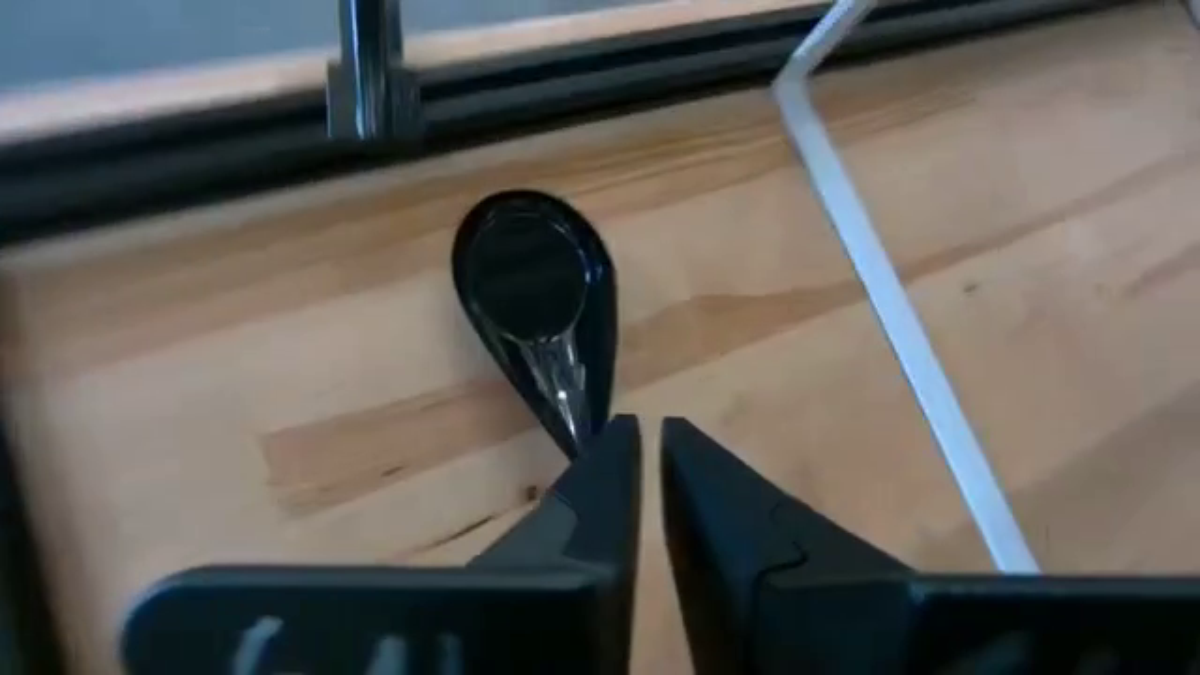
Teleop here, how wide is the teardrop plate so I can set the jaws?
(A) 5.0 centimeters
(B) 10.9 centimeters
A

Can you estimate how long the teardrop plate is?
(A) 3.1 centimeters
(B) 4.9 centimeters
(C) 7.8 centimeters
C

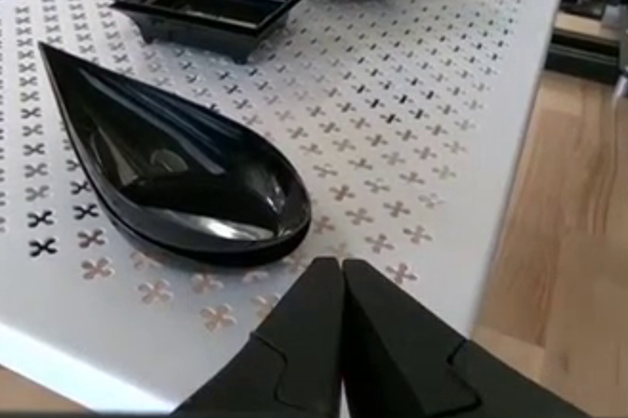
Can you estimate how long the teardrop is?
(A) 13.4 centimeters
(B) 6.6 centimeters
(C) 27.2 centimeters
B

